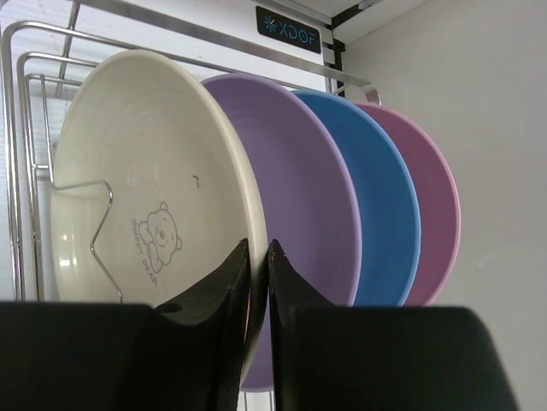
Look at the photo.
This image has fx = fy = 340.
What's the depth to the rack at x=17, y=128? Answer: 23.7 centimetres
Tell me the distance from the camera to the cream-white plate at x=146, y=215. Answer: 19.6 centimetres
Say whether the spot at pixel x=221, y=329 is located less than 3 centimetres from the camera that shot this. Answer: no
